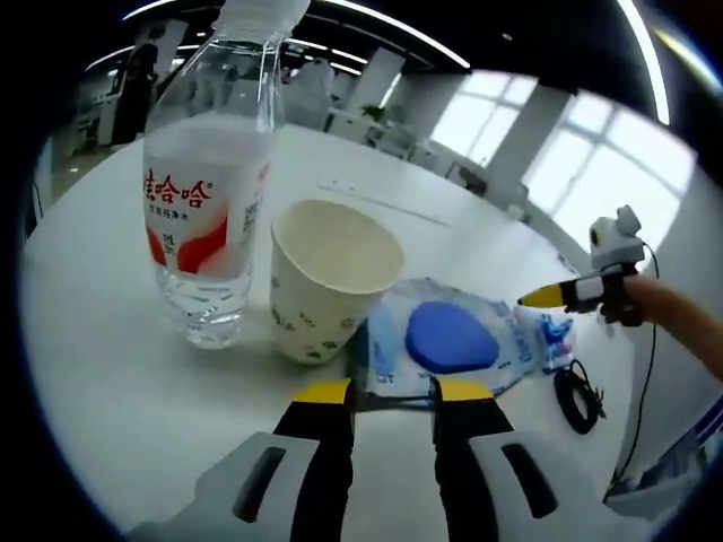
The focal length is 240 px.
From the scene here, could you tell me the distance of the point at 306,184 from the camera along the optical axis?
33.6 cm

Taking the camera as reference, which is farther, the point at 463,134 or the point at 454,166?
the point at 463,134

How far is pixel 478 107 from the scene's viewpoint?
2797 millimetres

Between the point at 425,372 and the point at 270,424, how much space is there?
11.1 centimetres

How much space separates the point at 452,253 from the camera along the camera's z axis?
373mm

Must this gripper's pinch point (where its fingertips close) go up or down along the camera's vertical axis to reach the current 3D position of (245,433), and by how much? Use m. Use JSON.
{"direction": "down", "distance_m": 0.029}

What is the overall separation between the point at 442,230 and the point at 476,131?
11.289 ft

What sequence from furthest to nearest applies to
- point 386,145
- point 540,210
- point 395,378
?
point 386,145 > point 540,210 > point 395,378

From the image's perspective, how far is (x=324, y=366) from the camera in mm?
143

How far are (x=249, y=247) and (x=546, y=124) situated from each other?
3.278 metres

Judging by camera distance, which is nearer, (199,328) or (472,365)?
(199,328)

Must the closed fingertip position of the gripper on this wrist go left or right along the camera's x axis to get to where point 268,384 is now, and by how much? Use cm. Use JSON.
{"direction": "left", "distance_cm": 6.4}

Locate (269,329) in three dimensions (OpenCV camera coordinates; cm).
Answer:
(-7.6, 3.4, 14.3)

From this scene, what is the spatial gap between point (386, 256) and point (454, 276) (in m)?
0.211

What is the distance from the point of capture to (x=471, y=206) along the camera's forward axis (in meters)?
0.810

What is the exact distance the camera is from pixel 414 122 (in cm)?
407.6

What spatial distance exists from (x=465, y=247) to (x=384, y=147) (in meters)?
2.845

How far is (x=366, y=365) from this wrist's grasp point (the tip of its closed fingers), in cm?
1.3

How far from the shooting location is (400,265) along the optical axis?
0.379 ft

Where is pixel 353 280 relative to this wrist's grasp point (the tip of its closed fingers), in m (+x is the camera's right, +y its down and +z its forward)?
(-0.016, -0.049, 0.023)

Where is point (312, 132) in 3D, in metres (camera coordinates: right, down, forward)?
(-0.252, -0.510, 0.705)

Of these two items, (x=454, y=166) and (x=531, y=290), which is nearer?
(x=531, y=290)

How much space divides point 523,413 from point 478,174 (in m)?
3.033

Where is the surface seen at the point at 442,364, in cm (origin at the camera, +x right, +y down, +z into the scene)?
(4.4, 6.6, 17.1)

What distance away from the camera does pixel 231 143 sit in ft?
0.173

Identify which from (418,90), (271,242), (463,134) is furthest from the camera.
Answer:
(418,90)

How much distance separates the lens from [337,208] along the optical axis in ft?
0.442
